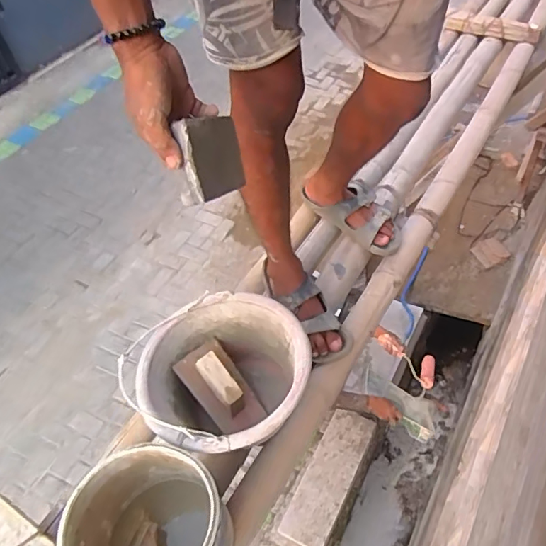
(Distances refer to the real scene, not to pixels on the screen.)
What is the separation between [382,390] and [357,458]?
11.52 inches

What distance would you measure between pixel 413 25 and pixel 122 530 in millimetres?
784

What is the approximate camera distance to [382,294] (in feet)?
3.19

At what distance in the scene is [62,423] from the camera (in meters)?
2.38

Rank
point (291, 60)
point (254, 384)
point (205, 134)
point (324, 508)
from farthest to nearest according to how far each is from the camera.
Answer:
point (324, 508)
point (254, 384)
point (291, 60)
point (205, 134)

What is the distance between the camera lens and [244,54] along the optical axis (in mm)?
579

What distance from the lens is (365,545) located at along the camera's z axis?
7.158 ft

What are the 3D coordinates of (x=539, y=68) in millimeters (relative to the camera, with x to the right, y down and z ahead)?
(894, -684, 1575)

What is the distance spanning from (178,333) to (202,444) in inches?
7.93

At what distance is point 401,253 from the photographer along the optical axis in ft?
3.35

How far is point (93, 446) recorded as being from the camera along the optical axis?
7.629 feet

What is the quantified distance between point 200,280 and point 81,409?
34.77 inches

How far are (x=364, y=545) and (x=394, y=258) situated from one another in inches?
68.03

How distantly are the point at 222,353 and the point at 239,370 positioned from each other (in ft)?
0.16

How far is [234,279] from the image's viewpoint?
278.5 centimetres

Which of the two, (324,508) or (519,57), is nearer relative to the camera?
(519,57)

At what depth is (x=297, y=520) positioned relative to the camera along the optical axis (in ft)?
6.25

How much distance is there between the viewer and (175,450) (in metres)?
0.67

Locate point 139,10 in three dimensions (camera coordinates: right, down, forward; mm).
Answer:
(-118, -238, 462)

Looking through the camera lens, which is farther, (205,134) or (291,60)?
(291,60)

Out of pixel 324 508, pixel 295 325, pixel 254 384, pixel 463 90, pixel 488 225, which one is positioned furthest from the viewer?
pixel 488 225

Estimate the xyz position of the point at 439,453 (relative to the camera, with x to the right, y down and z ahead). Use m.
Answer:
(0.813, 0.874, 2.314)

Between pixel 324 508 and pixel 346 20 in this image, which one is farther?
pixel 324 508
